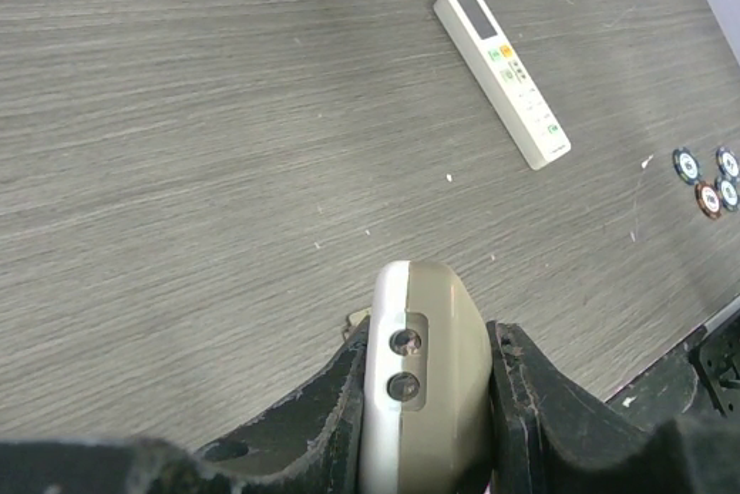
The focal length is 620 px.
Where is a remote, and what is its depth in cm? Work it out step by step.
Pixel: (466, 17)
Edge pixels: (481, 87), (521, 62)
Size in pixels = sqrt((521 - 481)^2 + (87 - 62)^2) = 47 px
Physical size ≈ 3.7 cm
Depth = focal length * physical size / size in pixels = 620 * 3.7 / 47 = 48.8 cm
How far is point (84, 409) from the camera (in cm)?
26.3
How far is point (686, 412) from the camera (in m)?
0.490
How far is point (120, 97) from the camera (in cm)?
31.3
